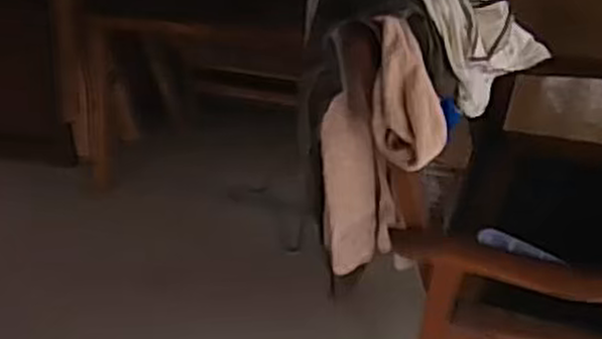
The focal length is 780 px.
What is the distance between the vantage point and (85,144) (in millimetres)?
2196

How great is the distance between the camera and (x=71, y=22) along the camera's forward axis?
2.000 metres

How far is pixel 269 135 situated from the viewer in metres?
2.073

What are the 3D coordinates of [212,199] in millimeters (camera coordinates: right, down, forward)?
(-246, 83, 2207)

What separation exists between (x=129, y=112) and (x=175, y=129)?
0.457 feet

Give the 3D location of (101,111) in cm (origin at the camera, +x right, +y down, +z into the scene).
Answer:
(-52.7, -15.4, 211.3)

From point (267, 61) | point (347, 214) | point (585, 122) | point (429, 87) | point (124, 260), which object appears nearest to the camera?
point (429, 87)

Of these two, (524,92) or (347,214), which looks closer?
(347,214)

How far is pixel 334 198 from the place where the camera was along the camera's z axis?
125.5cm

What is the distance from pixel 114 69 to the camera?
2203 millimetres

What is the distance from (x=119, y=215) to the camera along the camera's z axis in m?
2.356

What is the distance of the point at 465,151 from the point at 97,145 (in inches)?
41.11

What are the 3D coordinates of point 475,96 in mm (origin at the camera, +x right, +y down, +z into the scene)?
(248, -104, 1095)

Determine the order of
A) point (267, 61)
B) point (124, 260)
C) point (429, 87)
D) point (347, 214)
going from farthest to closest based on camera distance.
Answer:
point (124, 260), point (267, 61), point (347, 214), point (429, 87)

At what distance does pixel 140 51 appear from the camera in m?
2.226

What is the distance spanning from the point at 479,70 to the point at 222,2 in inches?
43.11

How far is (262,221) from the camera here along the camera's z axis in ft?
6.815

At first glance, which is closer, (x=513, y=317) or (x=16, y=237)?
(x=513, y=317)

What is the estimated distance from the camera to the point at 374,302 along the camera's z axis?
174.8cm

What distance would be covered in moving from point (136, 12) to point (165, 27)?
0.272 ft

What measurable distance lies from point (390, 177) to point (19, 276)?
1531mm

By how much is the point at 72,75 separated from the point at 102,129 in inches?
6.31

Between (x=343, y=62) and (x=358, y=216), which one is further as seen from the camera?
(x=358, y=216)
